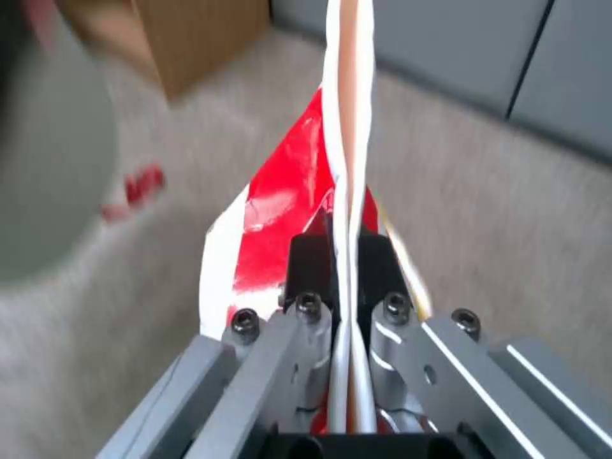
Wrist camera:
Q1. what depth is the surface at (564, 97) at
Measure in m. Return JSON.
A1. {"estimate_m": 0.477}

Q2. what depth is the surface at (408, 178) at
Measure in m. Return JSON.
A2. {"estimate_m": 0.450}

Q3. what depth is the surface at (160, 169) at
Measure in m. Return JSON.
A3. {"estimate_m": 0.490}

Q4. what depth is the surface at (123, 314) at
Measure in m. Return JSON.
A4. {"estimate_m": 0.365}

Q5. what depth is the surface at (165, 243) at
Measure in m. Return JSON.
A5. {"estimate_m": 0.414}

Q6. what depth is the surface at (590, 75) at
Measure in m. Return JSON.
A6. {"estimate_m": 0.445}

